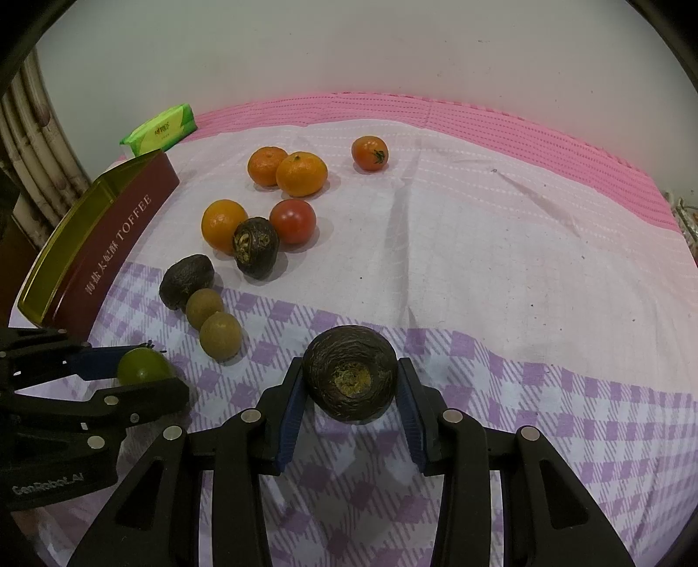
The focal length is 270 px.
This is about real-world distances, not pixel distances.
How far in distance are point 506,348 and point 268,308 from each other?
135mm

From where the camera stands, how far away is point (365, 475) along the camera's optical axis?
99 millimetres

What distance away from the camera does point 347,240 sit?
173mm

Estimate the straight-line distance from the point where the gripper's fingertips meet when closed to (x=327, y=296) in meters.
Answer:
0.04

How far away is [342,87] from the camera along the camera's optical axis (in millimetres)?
347

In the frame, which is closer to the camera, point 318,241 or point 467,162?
point 318,241

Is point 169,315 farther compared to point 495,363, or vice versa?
point 169,315

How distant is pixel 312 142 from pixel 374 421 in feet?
0.89

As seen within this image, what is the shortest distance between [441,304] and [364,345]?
0.183ft

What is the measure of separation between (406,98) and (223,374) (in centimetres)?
42.5

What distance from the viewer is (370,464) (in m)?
0.10

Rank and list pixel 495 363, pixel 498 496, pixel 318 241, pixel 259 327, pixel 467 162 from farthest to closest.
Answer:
1. pixel 467 162
2. pixel 318 241
3. pixel 259 327
4. pixel 495 363
5. pixel 498 496

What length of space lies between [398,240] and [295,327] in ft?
0.27

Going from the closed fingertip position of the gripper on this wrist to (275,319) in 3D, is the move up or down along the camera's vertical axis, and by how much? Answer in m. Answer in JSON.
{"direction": "up", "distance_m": 0.023}

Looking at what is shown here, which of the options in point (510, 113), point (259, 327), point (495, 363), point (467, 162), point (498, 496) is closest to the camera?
point (498, 496)

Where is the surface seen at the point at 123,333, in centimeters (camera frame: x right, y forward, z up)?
(-17.1, 14.7, -2.9)

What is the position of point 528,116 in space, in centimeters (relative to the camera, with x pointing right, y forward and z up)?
(28.1, 28.2, 28.3)

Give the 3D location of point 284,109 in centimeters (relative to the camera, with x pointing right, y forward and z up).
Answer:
(-10.4, 34.0, 29.3)

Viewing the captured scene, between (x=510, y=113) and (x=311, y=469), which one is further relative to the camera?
(x=510, y=113)

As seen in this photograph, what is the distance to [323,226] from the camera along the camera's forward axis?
18.2cm

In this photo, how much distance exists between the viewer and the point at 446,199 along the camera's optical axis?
184mm

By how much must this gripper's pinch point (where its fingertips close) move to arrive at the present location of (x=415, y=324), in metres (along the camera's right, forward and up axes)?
(0.032, 0.004, 0.022)

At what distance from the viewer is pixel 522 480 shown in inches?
1.89

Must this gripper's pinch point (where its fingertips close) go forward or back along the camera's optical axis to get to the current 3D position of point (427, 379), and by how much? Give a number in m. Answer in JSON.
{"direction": "back", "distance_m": 0.020}

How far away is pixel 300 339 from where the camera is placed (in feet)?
0.46

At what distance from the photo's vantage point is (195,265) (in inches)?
5.50

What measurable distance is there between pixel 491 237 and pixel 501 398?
0.352 feet
